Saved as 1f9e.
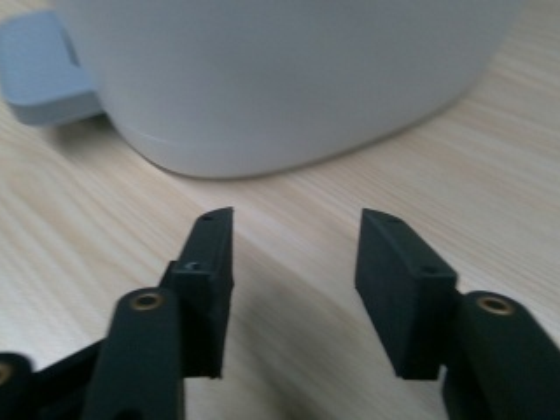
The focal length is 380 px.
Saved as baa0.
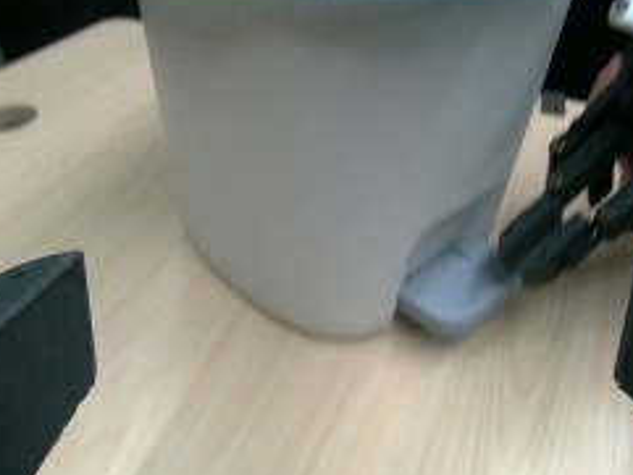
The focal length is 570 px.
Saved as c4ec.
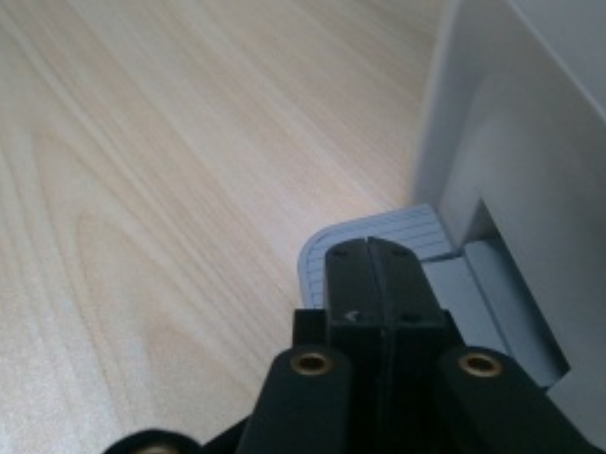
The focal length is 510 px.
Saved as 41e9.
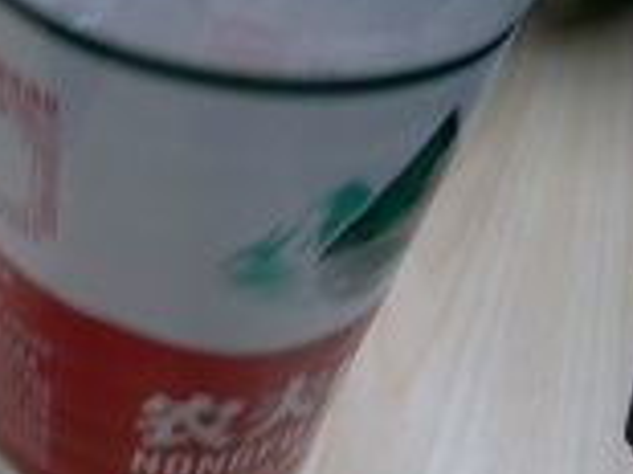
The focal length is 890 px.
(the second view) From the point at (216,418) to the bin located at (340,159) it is 0.134 metres.
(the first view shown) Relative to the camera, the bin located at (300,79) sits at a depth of 0.114 metres.
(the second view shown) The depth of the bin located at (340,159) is 0.237 metres.
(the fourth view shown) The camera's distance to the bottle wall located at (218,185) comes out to 0.083 metres.
